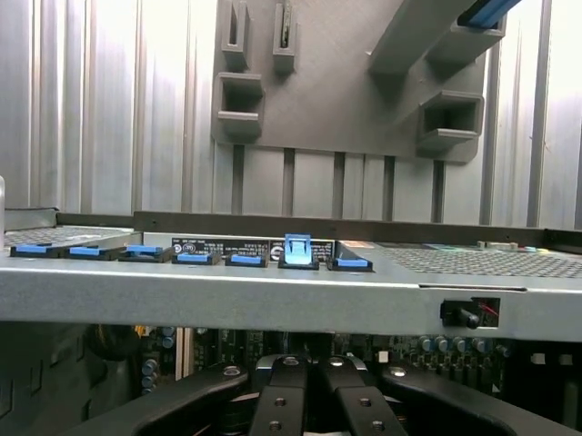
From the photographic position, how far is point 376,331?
11.5cm

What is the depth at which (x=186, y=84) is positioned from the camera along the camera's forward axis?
278mm

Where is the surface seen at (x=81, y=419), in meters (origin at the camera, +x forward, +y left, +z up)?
(0.203, 0.120, -0.113)

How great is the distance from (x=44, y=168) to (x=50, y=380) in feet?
0.57

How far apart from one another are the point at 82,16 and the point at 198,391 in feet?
1.01

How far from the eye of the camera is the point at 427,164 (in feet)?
0.93

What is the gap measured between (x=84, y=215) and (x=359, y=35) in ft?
0.84

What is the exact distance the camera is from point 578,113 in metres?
0.29

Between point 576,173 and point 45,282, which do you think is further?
point 576,173

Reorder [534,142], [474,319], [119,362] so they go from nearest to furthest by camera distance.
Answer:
[474,319] < [119,362] < [534,142]

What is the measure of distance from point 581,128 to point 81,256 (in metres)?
0.36

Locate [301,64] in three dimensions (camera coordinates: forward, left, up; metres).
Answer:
(0.275, -0.009, 0.121)

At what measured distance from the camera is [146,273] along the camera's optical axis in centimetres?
11.4

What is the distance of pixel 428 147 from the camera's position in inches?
10.85

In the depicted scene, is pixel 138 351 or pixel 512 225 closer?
pixel 138 351

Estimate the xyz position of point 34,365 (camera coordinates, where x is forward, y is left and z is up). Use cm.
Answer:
(16.1, 11.7, -6.5)

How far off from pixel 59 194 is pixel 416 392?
0.29m

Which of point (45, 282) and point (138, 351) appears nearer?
point (45, 282)

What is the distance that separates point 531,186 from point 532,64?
9.8 cm

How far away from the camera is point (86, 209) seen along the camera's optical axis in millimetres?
278

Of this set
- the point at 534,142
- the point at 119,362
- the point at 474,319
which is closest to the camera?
the point at 474,319

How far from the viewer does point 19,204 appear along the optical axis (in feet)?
0.90

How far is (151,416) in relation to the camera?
0.258 ft
